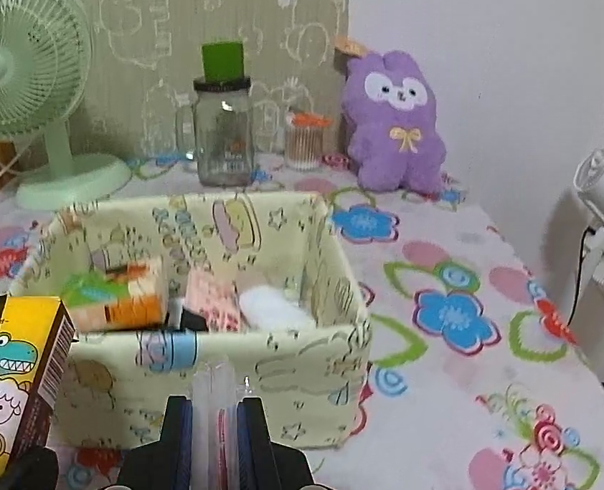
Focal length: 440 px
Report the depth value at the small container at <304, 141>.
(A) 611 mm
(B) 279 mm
A

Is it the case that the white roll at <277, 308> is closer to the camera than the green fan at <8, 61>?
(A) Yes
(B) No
A

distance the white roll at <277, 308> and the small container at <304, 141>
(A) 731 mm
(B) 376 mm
B

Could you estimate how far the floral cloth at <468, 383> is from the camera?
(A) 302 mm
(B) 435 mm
A

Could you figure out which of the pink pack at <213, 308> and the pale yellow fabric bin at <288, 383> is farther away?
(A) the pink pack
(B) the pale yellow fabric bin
A

